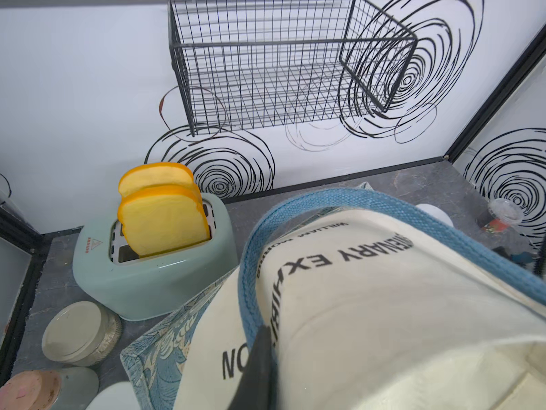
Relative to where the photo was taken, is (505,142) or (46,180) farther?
(505,142)

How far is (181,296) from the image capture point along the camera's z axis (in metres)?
0.395

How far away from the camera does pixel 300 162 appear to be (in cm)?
62.2

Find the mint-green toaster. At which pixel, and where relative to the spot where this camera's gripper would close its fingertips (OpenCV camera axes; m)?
[154,269], offset (-0.167, 0.033, 0.228)

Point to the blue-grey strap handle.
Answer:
[249, 269]

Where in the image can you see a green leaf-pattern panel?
(161,351)

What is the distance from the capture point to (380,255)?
120mm

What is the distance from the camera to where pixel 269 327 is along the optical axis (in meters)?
0.090

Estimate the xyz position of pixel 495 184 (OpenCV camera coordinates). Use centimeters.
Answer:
(65.7, -5.6, 66.3)

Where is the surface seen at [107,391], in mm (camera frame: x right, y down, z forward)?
(-209, 221, 293)

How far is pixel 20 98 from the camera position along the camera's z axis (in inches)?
14.37

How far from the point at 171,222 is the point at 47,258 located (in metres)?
0.385

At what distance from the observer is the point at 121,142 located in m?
0.458

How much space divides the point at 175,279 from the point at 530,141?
872 millimetres

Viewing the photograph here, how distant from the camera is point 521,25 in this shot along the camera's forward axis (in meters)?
0.480

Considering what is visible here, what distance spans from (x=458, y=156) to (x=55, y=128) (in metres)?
1.044

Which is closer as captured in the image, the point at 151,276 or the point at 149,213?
the point at 149,213

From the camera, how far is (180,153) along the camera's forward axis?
1.675ft

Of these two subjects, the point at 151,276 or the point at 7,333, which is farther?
the point at 7,333

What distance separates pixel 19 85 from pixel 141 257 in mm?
302
